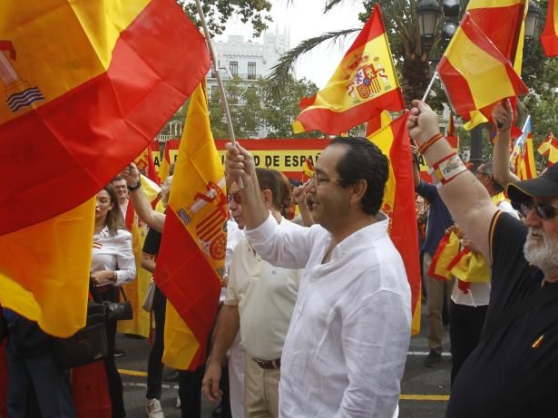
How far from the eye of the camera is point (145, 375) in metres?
6.48

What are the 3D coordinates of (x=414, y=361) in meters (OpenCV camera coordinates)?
(1.48, 1.67, 6.77)

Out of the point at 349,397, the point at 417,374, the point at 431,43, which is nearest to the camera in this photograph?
the point at 349,397

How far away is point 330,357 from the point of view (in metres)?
2.28

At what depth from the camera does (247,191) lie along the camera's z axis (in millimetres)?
2906

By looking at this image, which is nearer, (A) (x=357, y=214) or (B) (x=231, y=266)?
(A) (x=357, y=214)

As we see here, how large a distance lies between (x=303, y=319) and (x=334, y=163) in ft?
2.04

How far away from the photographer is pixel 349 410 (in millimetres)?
2086

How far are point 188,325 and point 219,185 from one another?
0.94 metres

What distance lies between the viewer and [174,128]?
5724 centimetres

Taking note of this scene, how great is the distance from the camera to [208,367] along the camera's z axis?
3.77 m

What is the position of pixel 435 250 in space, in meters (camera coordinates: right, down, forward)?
(1.63, 0.43, 6.37)

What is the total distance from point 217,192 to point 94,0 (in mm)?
1882

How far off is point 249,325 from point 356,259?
126 centimetres

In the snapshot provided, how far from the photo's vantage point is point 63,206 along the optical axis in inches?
96.5

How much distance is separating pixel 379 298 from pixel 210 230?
7.13 ft

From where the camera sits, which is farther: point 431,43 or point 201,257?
point 431,43

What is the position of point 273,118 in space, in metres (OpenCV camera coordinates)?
(-0.29, -5.35, 36.55)

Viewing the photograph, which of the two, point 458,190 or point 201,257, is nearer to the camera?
point 458,190

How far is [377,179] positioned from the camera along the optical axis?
8.24ft

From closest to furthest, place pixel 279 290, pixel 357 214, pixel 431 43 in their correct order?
pixel 357 214 → pixel 279 290 → pixel 431 43

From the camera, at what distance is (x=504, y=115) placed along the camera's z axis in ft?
9.77

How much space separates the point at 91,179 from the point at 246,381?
1.54m
